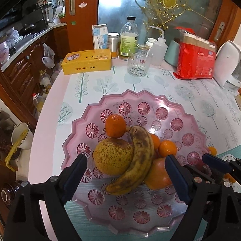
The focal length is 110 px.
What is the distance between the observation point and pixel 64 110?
29.1cm

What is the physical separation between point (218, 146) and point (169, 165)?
12.54 inches

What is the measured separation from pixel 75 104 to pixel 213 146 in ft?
1.425

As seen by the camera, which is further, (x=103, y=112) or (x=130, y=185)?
(x=103, y=112)

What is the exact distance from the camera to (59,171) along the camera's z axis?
208 mm

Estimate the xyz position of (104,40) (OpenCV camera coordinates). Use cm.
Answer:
(-7.1, -35.3, 40.8)

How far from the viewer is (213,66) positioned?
1.286ft

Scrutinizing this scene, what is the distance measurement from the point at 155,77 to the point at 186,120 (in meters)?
0.236

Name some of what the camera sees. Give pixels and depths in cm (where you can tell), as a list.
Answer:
- spotted pear (112, 156): 16.6 cm
- pink scalloped tray (144, 109): 25.6 cm
- white appliance (233, 66)
- drinking glass (139, 63)
- yellow tin (86, 62): 35.4 cm
- red package (195, 61): 34.2 cm

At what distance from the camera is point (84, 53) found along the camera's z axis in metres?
0.377

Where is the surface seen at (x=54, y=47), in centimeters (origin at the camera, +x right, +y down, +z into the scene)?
(-104.7, -115.8, 128.7)

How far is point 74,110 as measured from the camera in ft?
0.957

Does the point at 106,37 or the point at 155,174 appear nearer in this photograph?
the point at 155,174

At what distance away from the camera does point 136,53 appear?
16.26 inches

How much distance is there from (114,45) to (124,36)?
62 mm

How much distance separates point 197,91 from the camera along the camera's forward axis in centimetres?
38.5

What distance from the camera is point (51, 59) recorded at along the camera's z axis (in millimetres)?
1221

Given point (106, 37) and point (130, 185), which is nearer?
point (130, 185)
